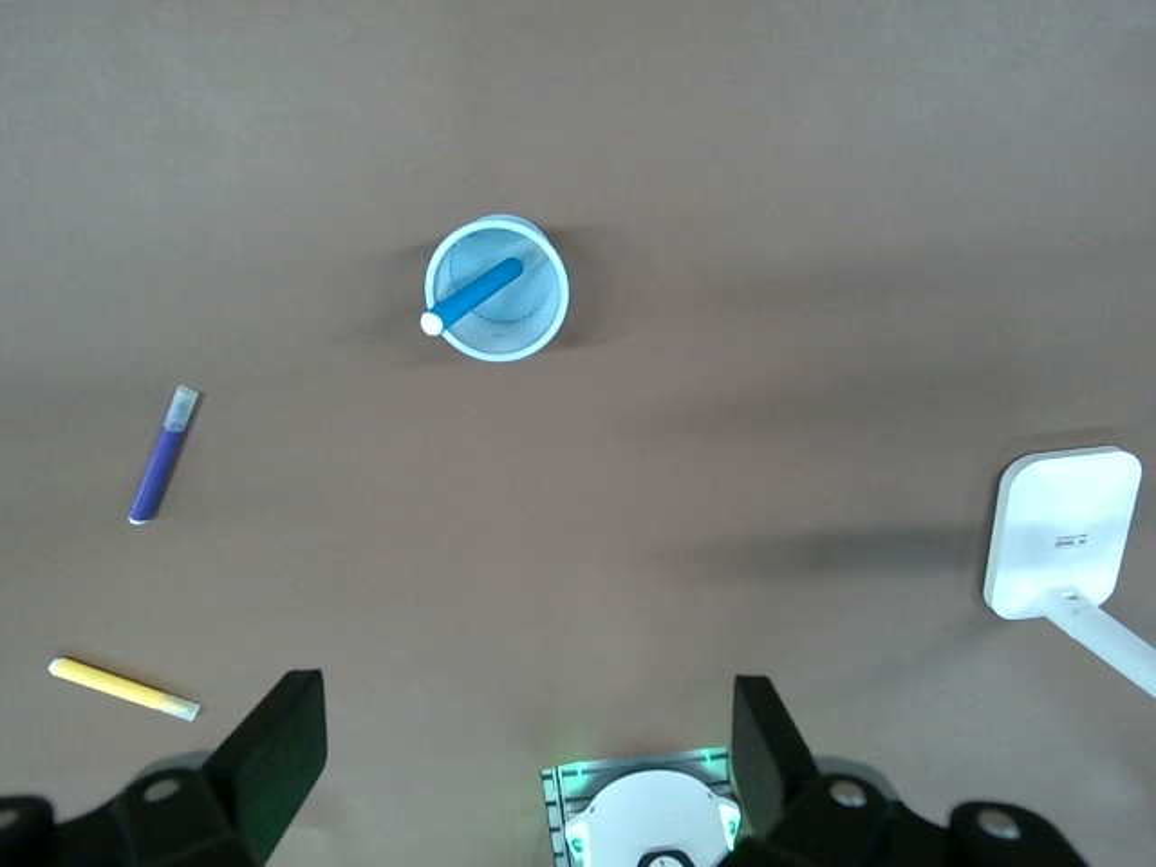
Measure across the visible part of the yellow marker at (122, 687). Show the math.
Real span ≈ 13.3 cm
Opposite edges: (52, 664), (197, 712)
Span in the image = sqrt((197 - 52)^2 + (712 - 664)^2) = 153 px
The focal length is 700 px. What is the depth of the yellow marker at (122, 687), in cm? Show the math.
Depth = focal length * real span / span in the image = 700 * 13.3 / 153 = 60.8 cm
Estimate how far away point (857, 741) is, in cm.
73.3
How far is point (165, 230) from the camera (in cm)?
50.8
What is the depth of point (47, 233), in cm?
50.5
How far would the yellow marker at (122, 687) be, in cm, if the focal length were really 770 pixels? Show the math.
Depth = focal length * real span / span in the image = 770 * 13.3 / 153 = 66.9 cm
